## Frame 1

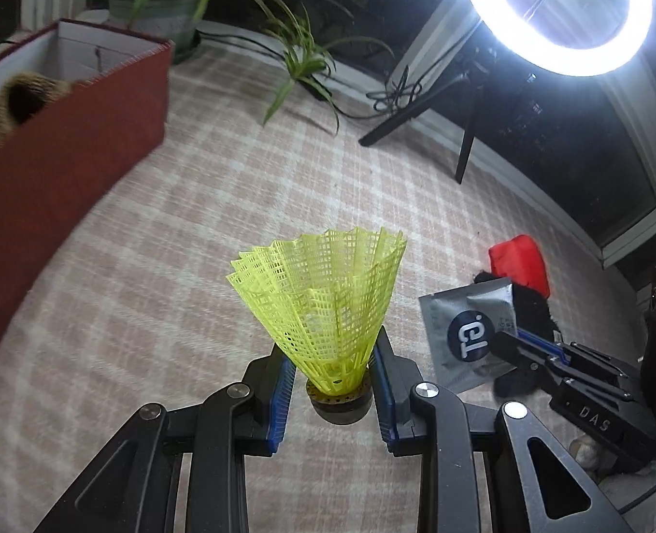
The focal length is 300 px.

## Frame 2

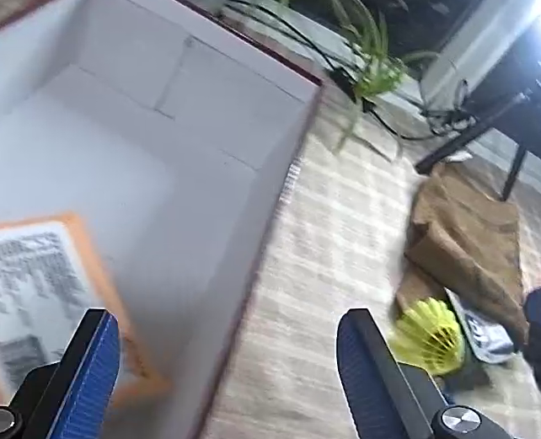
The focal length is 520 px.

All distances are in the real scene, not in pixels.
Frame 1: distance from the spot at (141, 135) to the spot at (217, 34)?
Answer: 0.311 meters
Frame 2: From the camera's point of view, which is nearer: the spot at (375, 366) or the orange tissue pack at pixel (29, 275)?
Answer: The spot at (375, 366)
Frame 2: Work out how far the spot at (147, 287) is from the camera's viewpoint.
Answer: 0.311 meters
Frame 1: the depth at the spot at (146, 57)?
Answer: 0.133 meters
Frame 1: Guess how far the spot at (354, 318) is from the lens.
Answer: 0.082 meters
